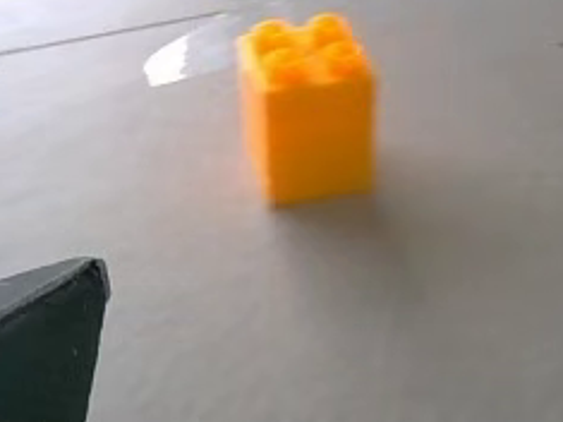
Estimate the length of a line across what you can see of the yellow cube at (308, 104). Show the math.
True size ≈ 4.5 cm
Opposite edges: (300, 25), (319, 199)
Apparent size = sqrt((319 - 300)^2 + (199 - 25)^2) = 175 px
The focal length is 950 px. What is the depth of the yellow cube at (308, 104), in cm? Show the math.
Depth = focal length * true size / apparent size = 950 * 4.5 / 175 = 24.4 cm
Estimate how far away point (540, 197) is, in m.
0.247
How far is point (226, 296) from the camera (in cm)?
21.8
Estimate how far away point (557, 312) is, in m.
0.213
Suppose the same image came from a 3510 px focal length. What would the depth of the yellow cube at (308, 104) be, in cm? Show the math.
Depth = focal length * true size / apparent size = 3510 * 4.5 / 175 = 90.3 cm
